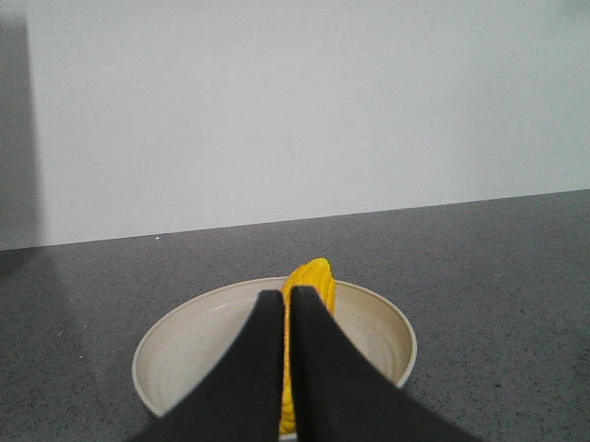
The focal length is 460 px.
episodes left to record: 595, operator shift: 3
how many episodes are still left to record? 595 episodes
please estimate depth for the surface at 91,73 0.606 m
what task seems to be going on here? it looks like the gripper is either picking the yellow item up from the plate or placing it there.
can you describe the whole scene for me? a round beige plate sits on a dark grey speckled surface with a plain pale wall behind it. a yellow corn-like object lies on the plate, and a black gripper partly blocks the view of it from the front.
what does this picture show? a dark gripper reaching over a yellow object, which looks like a toy ear of corn, on a beige plate.
